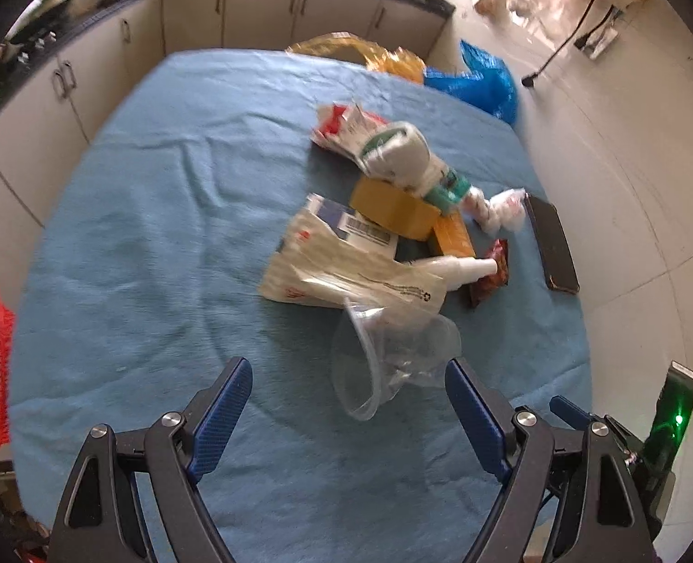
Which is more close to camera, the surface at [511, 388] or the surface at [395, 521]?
the surface at [395, 521]
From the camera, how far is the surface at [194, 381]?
around 0.173 m
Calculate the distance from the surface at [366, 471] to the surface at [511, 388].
around 0.167 m
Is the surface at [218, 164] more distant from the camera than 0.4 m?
no
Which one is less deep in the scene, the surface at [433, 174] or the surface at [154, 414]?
the surface at [154, 414]
